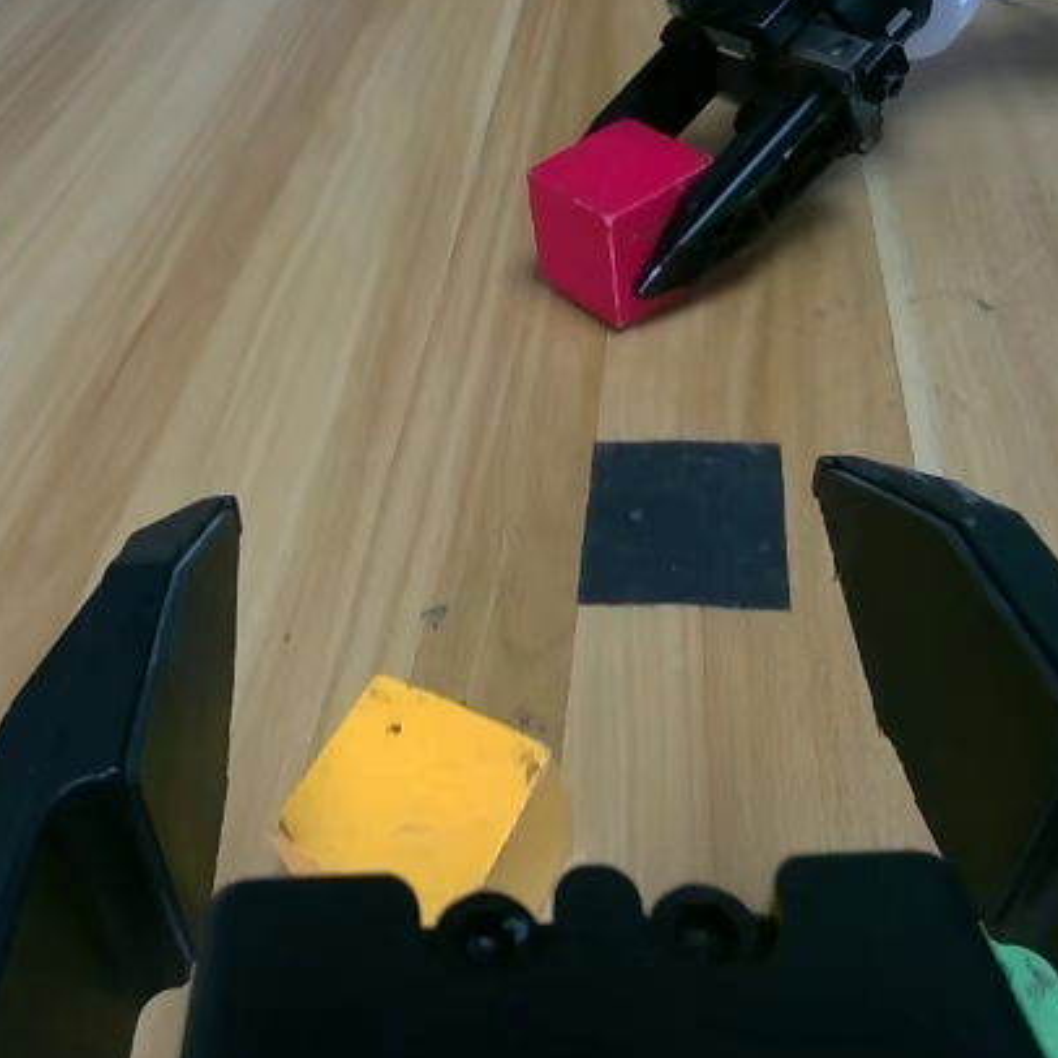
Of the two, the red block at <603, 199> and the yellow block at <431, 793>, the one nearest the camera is the yellow block.
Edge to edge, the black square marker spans 1.9 in.
